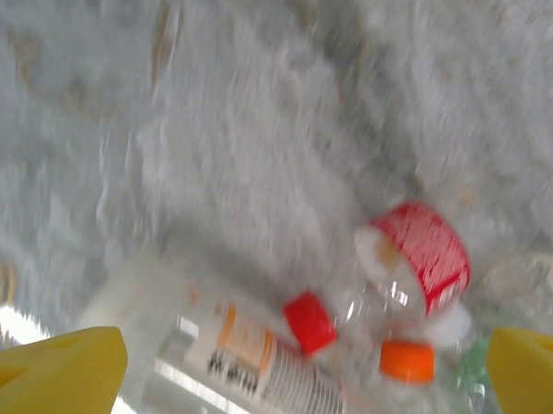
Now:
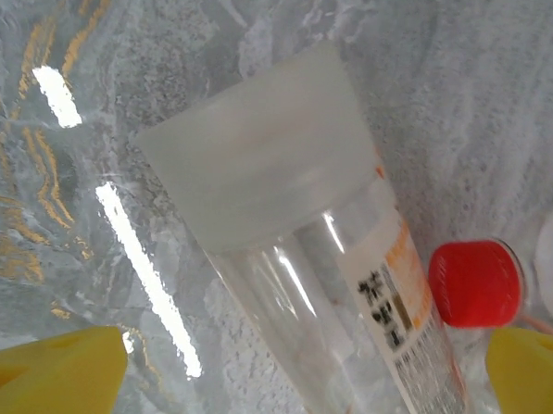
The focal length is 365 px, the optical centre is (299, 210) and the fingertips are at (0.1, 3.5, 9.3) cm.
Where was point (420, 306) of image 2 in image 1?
[262, 354]
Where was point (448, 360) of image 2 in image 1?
[311, 375]
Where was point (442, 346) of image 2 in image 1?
[300, 368]
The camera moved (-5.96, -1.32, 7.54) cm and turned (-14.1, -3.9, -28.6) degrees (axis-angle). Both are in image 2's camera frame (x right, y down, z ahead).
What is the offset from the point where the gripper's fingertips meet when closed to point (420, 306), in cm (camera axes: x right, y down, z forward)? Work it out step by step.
Same point in image 1: (262, 354)
Lens distortion: small
Corrected for the turn = (262, 354) rotated by (14.1, 3.9, 28.6) degrees = (248, 234)
Disparity in x = 248 − 420 = -172 px
Pixels from centre = 248 − 299 = -51 px
Depth = (focal length × move right − pixels from centre × move ahead) ÷ disparity = (365 × (-5.96) − (-51) × 7.54) ÷ (-172) = (-2175.4 − (-384.54)) ÷ (-172) = -1790.86 ÷ (-172) = 10.4 cm
Right of the camera = (x − centre x) × depth ÷ focal length = (420 − 299) × 10.4 ÷ 365 = 3.4 cm
Down from the camera = (y − centre y) × depth ÷ focal length = (306 − 210) × 10.4 ÷ 365 = 2.7 cm
Offset = (right, down, depth) − fingertips = (3.4, 2.7, 10.4) − (0.1, 3.5, 9.3) = (3.3, -0.8, 1.1) cm
Between the fingers? maybe
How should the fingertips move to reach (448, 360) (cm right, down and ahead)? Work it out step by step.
Same point in image 1: (311, 375)
Lens distortion: small
Corrected for the turn = (311, 375) rotated by (14.1, 3.9, 28.6) degrees = (280, 272)
Disparity in x = 280 − 448 = -168 px
Pixels from centre = 280 − 299 = -19 px
Depth = (focal length × move right − pixels from centre × move ahead) ÷ disparity = (365 × (-5.96) − (-19) × 7.54) ÷ (-168) = (-2175.4 − (-143.26)) ÷ (-168) = -2032.14 ÷ (-168) = 12.1 cm
Right of the camera = (x − centre x) × depth ÷ focal length = (448 − 299) × 12.1 ÷ 365 = 4.9 cm
Down from the camera = (y − centre y) × depth ÷ focal length = (360 − 210) × 12.1 ÷ 365 = 5.0 cm
Offset = (right, down, depth) − fingertips = (4.9, 5.0, 12.1) − (0.1, 3.5, 9.3) = (4.8, 1.5, 2.8) cm
Between the fingers? no
